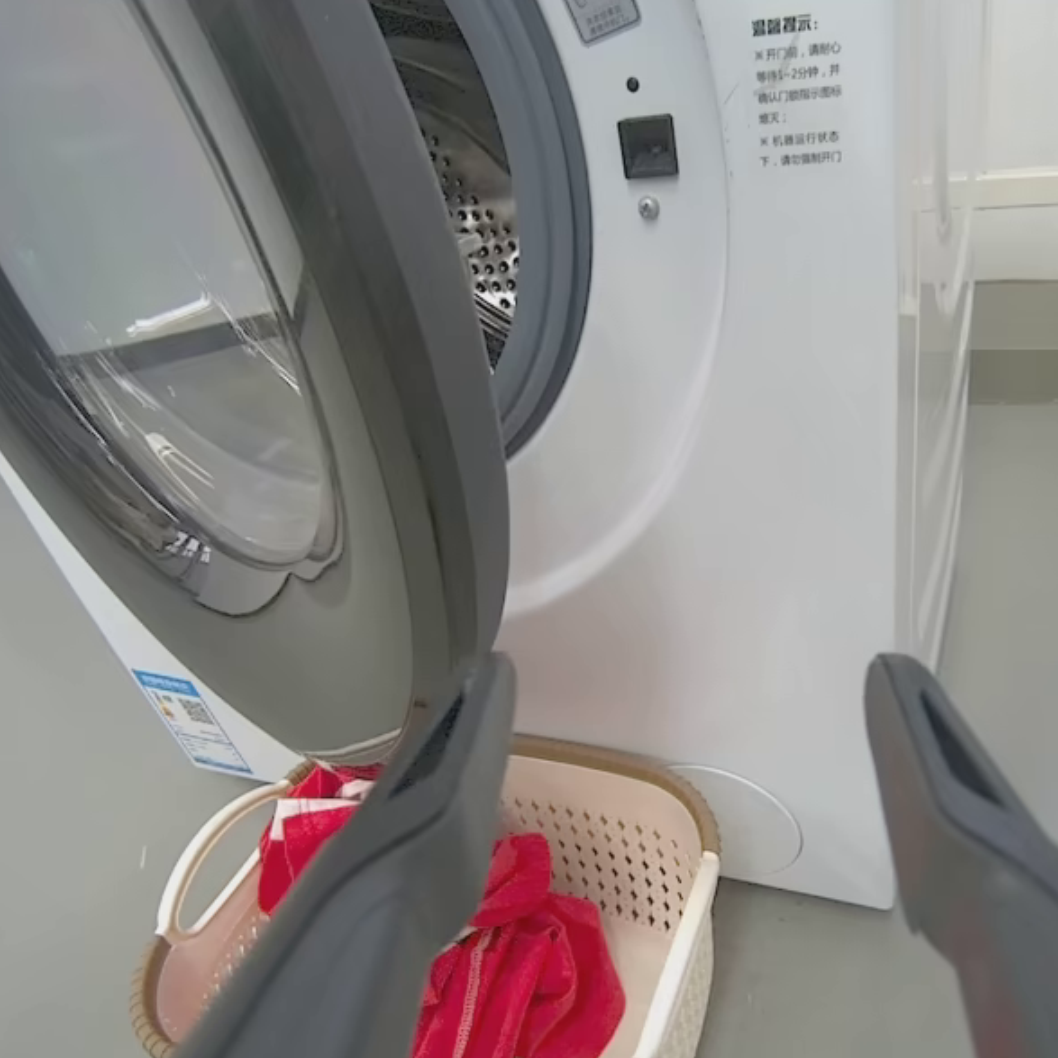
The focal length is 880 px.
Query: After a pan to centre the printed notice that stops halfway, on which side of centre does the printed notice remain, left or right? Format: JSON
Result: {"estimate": "right"}
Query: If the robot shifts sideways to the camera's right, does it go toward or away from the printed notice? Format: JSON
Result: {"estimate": "toward"}
